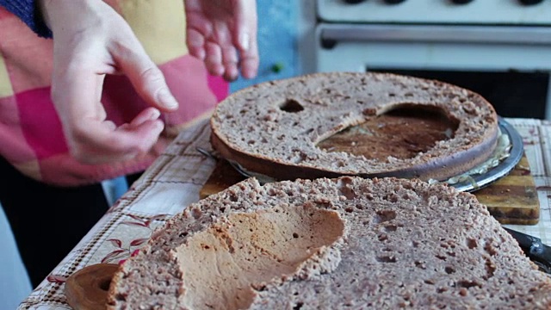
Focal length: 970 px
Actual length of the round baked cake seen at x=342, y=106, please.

I make the round baked cake seen at x=342, y=106 about 253mm.

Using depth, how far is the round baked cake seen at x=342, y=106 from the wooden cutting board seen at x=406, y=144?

Straight line: 92mm.

